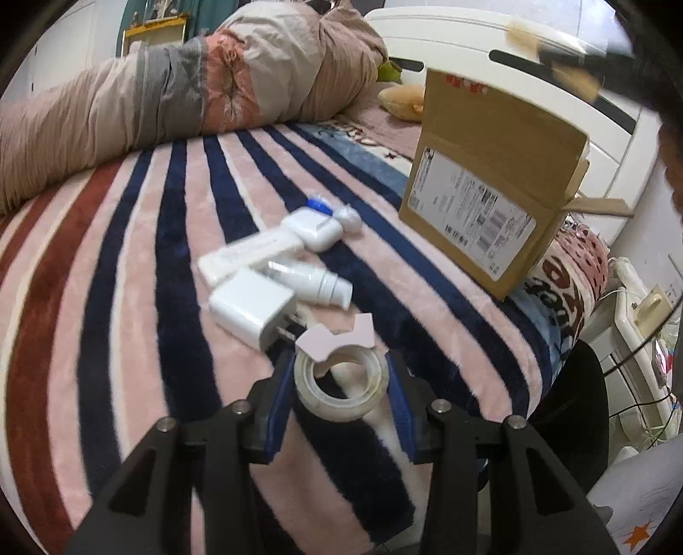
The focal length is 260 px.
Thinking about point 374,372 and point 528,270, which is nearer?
point 374,372

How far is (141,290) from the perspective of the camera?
15.9 cm

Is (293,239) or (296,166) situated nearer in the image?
(293,239)

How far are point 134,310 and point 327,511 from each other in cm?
17.8

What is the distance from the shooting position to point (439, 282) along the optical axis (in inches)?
8.81

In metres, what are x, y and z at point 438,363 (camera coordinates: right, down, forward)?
(0.067, 0.051, 0.165)

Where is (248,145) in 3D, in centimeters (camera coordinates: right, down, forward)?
(-17.2, -26.6, 41.3)

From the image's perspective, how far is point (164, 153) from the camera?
0.36m

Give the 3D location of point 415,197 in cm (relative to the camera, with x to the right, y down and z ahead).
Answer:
(8.1, -9.9, 26.5)

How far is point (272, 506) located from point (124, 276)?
20.1cm

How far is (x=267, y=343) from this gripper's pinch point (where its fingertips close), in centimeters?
4.7

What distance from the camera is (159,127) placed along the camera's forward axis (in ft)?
1.15

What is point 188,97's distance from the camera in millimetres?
341

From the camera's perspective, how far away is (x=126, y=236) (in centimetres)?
19.6

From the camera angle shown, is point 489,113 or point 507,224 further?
point 507,224

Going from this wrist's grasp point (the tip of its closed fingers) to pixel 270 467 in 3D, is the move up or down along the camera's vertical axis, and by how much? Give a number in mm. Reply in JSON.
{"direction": "down", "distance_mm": 54}

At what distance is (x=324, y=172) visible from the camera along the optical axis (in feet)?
1.17

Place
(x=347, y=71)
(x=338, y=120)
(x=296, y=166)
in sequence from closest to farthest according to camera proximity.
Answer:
(x=296, y=166), (x=347, y=71), (x=338, y=120)

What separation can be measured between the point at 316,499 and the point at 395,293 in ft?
0.51

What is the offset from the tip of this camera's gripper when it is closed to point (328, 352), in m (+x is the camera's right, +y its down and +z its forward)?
(-0.005, -0.008, -0.020)

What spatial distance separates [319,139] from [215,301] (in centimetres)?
47.2

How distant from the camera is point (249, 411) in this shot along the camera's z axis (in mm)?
73

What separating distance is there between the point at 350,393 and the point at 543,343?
0.20 metres

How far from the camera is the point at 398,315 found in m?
0.19

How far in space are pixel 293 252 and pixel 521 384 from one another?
0.712ft

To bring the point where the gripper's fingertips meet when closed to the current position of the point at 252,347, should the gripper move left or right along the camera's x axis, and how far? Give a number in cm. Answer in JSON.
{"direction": "left", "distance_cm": 5.4}

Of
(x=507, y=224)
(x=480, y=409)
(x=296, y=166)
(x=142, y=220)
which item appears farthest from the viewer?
(x=296, y=166)
